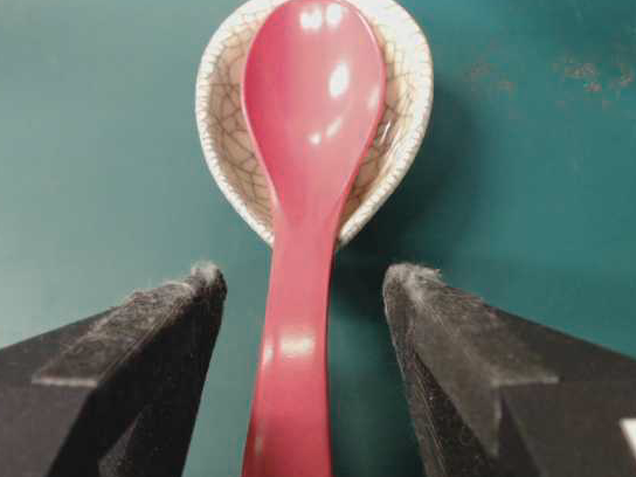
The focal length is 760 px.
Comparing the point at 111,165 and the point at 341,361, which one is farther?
the point at 111,165

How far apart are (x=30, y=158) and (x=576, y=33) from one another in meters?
0.165

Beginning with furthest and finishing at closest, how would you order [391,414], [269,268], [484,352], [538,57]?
[538,57]
[269,268]
[391,414]
[484,352]

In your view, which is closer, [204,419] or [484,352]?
[484,352]

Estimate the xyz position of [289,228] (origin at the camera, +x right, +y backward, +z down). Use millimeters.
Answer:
(-6, -171, -2)

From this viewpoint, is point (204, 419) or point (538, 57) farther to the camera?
point (538, 57)

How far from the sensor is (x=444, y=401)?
0.121m

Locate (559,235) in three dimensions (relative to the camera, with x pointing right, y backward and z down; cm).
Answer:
(6.2, -19.5, -0.1)

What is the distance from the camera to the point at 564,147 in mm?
209

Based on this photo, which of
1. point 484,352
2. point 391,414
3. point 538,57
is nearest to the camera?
point 484,352

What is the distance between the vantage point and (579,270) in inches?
7.44

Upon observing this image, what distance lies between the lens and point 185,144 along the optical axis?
218mm

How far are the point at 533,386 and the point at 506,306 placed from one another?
9.5cm

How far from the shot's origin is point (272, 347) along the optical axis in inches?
5.77

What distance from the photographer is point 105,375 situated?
97 millimetres

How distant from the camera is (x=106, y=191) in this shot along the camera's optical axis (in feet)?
0.693

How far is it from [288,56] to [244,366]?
3.23 inches

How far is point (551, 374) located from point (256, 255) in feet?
0.371

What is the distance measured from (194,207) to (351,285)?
49mm

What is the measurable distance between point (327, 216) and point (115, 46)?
0.110 meters

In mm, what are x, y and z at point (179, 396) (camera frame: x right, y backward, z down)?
(-25, -138, 29)

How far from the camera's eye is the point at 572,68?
0.734 ft

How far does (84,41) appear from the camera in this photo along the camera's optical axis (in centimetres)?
24.3
